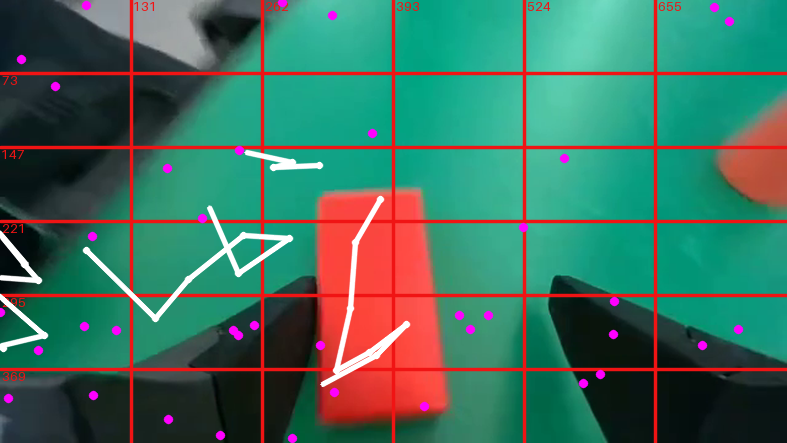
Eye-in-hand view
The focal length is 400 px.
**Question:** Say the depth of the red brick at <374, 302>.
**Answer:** Roughly 3.8 inches from the viewpoint.

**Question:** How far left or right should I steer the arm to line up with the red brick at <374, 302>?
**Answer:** 0.6 inches to the left.

